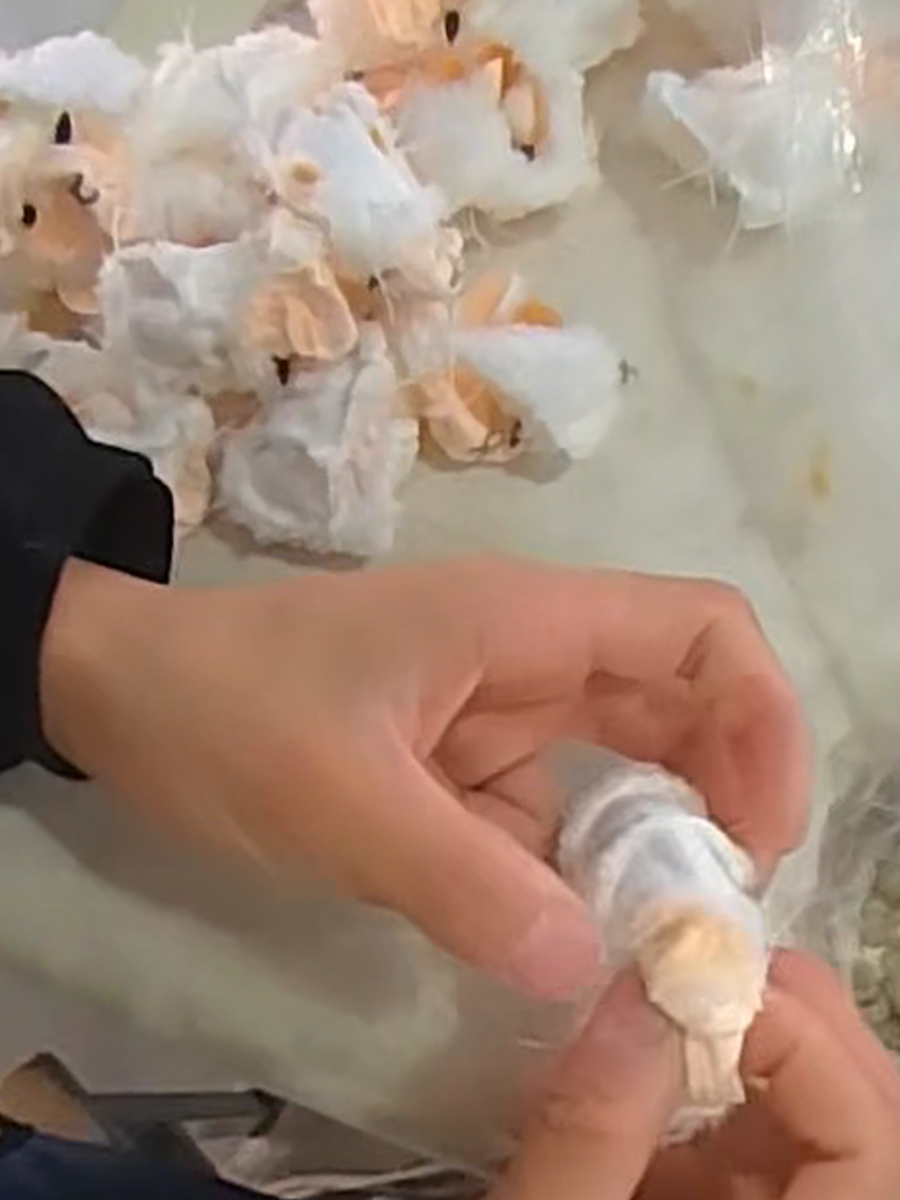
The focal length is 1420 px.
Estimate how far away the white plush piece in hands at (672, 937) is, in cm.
26.4
